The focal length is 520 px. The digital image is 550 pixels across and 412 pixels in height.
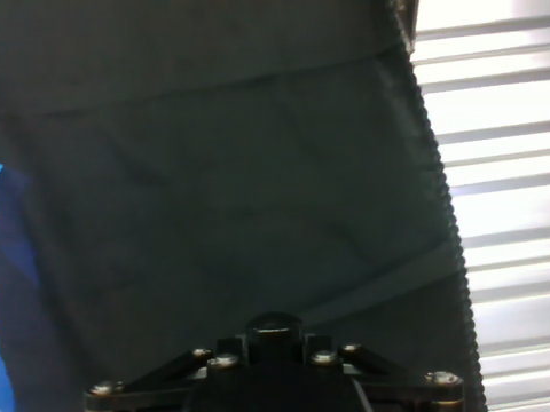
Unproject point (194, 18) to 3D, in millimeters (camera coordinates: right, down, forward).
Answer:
(-60, -140, 388)

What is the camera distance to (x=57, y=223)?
1.250 ft

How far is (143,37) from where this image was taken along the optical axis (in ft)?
1.27

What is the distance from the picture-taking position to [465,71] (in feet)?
1.29

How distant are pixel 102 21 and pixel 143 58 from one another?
41 mm

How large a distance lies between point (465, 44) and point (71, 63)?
296 mm

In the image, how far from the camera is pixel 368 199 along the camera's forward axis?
38.5cm

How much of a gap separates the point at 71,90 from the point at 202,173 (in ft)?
0.37

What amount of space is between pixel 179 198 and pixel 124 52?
116mm

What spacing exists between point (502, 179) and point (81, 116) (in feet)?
1.04

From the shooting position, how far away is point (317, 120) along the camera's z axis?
1.268 feet

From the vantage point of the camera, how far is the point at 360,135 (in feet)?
1.27

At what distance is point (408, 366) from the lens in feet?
1.25

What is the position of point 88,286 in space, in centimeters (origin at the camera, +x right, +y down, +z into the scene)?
(-13.5, 5.9, 38.0)

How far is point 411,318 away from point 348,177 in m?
0.11

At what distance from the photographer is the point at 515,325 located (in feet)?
1.26

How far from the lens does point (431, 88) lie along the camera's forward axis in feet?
1.28

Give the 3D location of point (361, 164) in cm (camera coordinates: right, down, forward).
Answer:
(6.5, -3.1, 38.6)
